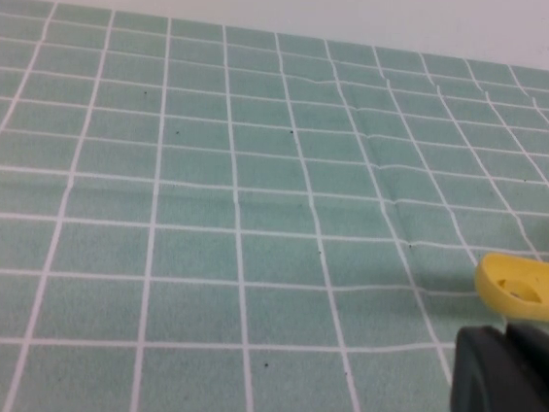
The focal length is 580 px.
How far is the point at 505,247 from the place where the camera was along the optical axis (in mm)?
389

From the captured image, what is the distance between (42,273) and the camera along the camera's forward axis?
1.003ft

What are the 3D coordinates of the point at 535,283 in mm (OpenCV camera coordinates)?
(144, 43, 324)

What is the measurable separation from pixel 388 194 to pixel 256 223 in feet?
0.347

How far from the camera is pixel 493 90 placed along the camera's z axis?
1.918 ft

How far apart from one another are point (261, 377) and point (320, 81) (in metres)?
0.324

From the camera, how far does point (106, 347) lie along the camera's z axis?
0.277m

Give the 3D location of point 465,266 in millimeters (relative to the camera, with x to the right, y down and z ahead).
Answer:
(120, 38, 366)

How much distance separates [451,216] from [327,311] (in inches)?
5.45

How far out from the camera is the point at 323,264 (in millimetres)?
346

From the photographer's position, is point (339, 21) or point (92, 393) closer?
point (92, 393)

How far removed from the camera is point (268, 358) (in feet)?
0.943

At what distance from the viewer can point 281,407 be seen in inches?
10.53

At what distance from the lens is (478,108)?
54.8cm

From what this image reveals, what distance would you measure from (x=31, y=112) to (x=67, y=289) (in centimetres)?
17.1

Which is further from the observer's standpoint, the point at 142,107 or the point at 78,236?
the point at 142,107

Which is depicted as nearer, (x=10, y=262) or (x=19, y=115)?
(x=10, y=262)

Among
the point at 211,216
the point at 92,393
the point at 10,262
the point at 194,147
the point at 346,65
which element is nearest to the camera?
the point at 92,393

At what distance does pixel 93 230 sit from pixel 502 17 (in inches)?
18.88

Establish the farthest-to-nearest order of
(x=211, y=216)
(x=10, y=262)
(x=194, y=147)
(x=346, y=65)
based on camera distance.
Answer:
(x=346, y=65)
(x=194, y=147)
(x=211, y=216)
(x=10, y=262)

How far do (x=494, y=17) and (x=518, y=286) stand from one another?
1.255 ft

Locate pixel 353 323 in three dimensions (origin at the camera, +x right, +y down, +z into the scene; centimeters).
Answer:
(4.2, 6.3, 31.4)

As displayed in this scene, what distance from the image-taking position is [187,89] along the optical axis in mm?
479
